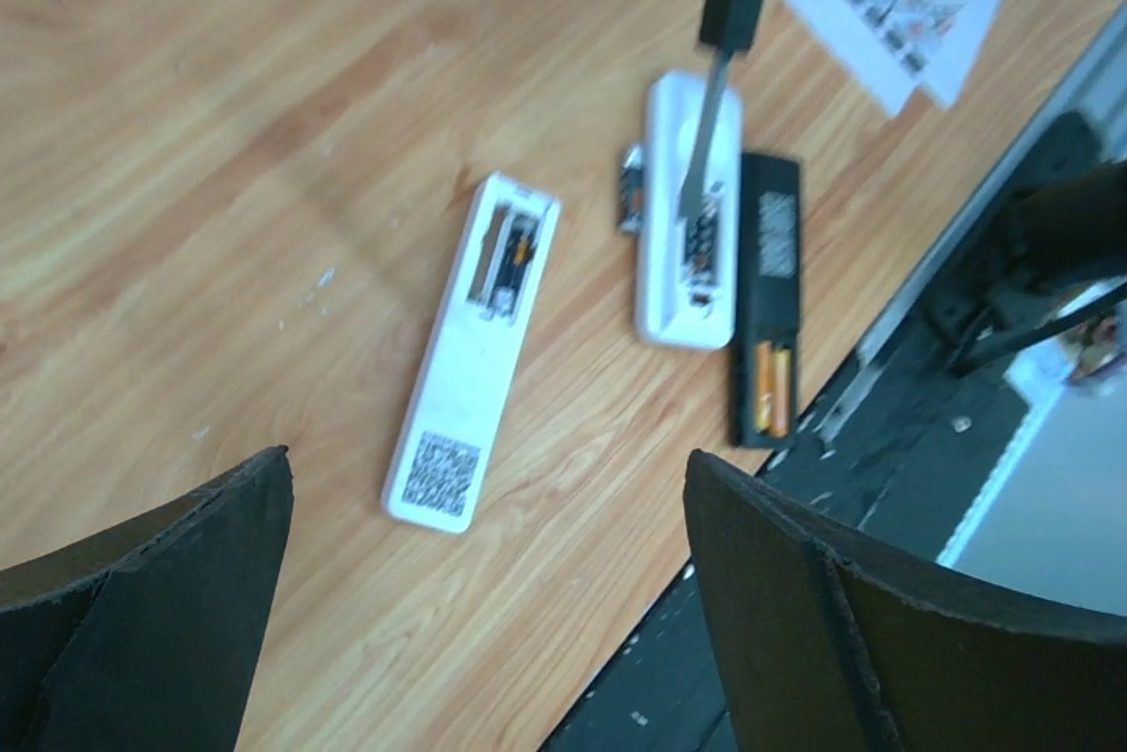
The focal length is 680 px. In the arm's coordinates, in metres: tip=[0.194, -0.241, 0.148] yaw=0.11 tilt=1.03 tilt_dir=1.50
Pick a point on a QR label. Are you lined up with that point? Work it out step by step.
QR label: pixel (440, 475)
Where the gripper would land if lowered vertically: (397, 458)
Error right in the picture ~ 0.017 m
Error up in the picture ~ -0.006 m
Picture right, in the arm's axes = (cos(yaw), sin(yaw)) = (cos(0.11), sin(0.11)) = (0.994, 0.110)
Picture up, in the arm's axes = (-sin(yaw), cos(yaw)) = (-0.110, 0.994)
Move = error right * picture right + error up * picture up = 0.017 * (0.994, 0.110) + (-0.006) * (-0.110, 0.994) = (0.018, -0.004) m
New position = tip + move = (0.194, -0.241) + (0.018, -0.004) = (0.212, -0.245) m
Distance to move = sqrt(0.018**2 + (-0.004)**2) = 0.018 m
Lined up (within 0.02 m)? 0.018 < 0.02, so yes
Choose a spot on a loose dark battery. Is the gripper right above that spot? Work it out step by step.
Loose dark battery: pixel (631, 187)
Where the gripper would land if lowered vertically: (397, 458)
Error right in the picture ~ 0.110 m
Error up in the picture ~ 0.131 m
Picture right, in the arm's axes = (cos(yaw), sin(yaw)) = (cos(0.11), sin(0.11)) = (0.994, 0.110)
Picture up, in the arm's axes = (-sin(yaw), cos(yaw)) = (-0.110, 0.994)
Move = error right * picture right + error up * picture up = 0.110 * (0.994, 0.110) + 0.131 * (-0.110, 0.994) = (0.095, 0.142) m
New position = tip + move = (0.194, -0.241) + (0.095, 0.142) = (0.289, -0.099) m
Distance to move = sqrt(0.095**2 + 0.142**2) = 0.171 m
Lined up (within 0.02 m)? 0.171 >= 0.02, so no
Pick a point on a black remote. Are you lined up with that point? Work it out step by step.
Black remote: pixel (770, 267)
Where the gripper would land if lowered vertically: (397, 458)
Error right in the picture ~ 0.185 m
Error up in the picture ~ 0.097 m
Picture right, in the arm's axes = (cos(yaw), sin(yaw)) = (cos(0.11), sin(0.11)) = (0.994, 0.110)
Picture up, in the arm's axes = (-sin(yaw), cos(yaw)) = (-0.110, 0.994)
Move = error right * picture right + error up * picture up = 0.185 * (0.994, 0.110) + 0.097 * (-0.110, 0.994) = (0.173, 0.117) m
New position = tip + move = (0.194, -0.241) + (0.173, 0.117) = (0.367, -0.124) m
Distance to move = sqrt(0.173**2 + 0.117**2) = 0.209 m
Lined up (within 0.02 m)? 0.209 >= 0.02, so no
